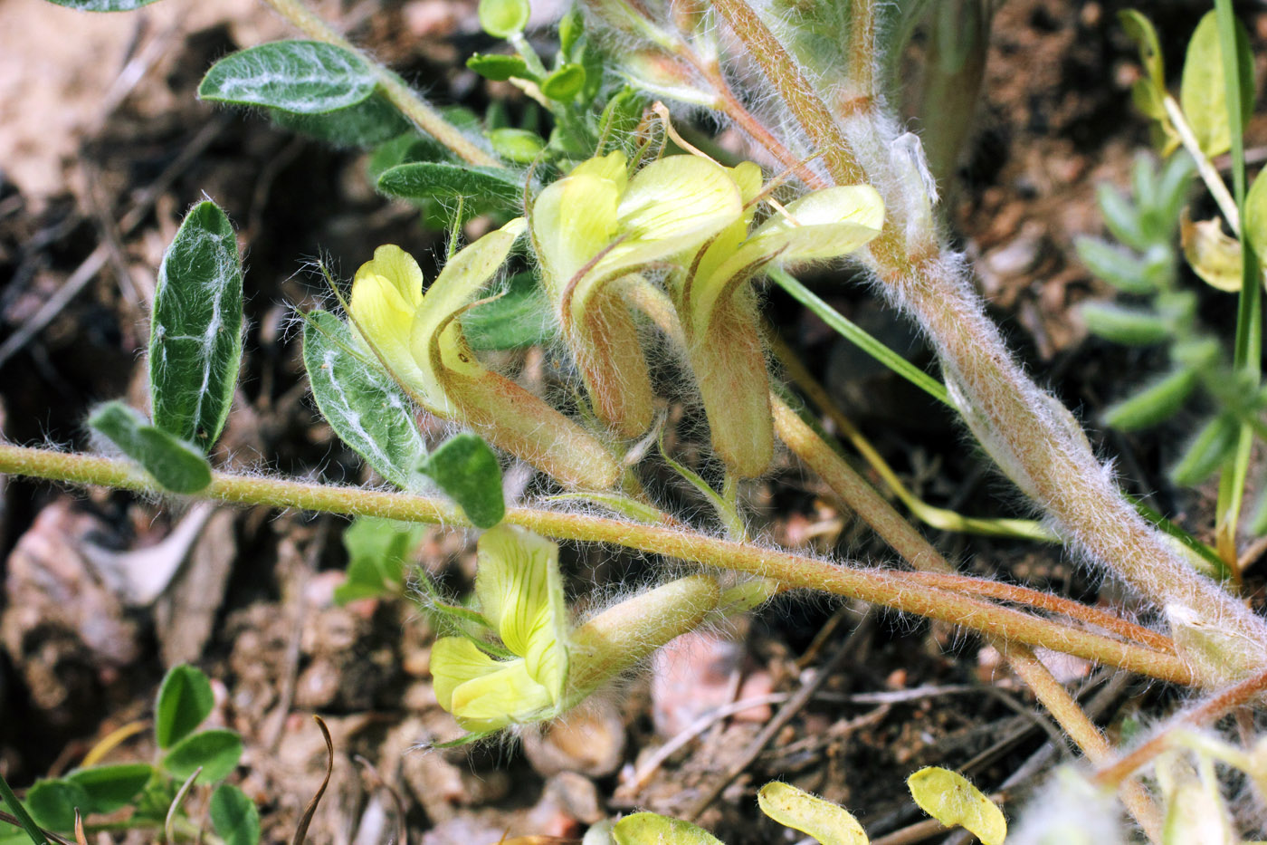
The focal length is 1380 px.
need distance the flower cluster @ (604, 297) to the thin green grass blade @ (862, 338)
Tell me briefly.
Estimated: 3.8 cm.
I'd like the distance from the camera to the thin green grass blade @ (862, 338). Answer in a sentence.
It's about 14.3 cm away.
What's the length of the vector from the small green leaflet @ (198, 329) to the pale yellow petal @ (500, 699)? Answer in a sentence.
The distance is about 4.0 cm.
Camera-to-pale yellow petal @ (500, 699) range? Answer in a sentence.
I'd estimate 10.8 cm.
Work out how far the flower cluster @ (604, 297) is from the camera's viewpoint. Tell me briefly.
About 11.5 cm from the camera.
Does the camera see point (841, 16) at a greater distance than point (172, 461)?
Yes
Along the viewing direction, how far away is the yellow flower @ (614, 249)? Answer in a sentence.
Its depth is about 10.5 cm.
